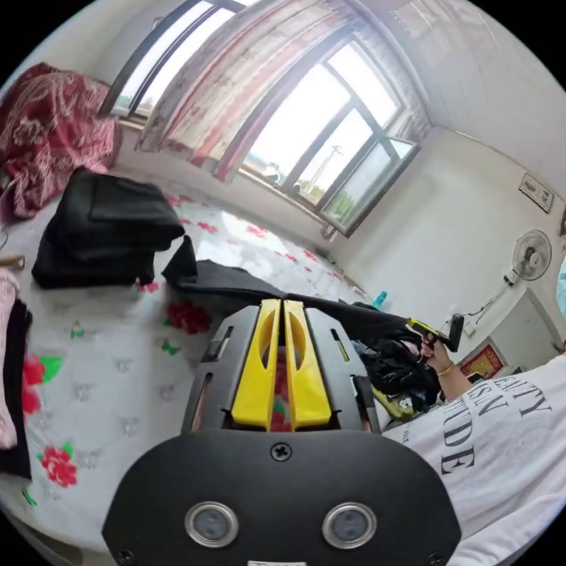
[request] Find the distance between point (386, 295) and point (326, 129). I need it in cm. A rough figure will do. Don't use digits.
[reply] two hundred twenty centimetres
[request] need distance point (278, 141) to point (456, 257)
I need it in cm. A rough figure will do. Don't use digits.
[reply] two hundred thirty-seven centimetres
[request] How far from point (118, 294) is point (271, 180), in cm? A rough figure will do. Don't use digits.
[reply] two hundred seventeen centimetres
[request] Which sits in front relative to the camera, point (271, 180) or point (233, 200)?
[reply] point (233, 200)
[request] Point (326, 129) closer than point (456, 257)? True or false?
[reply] false
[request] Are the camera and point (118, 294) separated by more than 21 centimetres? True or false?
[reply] true
